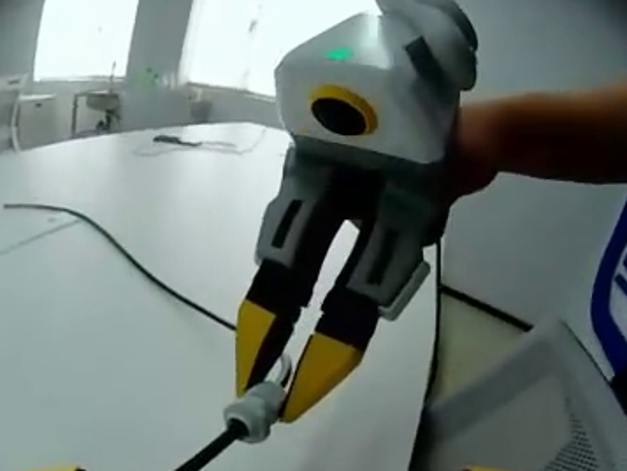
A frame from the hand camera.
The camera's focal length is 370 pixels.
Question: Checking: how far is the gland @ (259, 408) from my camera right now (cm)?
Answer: Around 15.0 centimeters

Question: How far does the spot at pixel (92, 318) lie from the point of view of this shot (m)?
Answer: Around 0.338 meters

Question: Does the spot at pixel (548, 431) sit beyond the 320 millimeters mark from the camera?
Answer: No

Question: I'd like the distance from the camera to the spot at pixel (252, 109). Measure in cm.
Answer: Around 270.7 centimeters

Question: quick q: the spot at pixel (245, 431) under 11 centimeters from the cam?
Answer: No

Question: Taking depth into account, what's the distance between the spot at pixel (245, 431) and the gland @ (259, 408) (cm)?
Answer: Around 1.2 centimeters

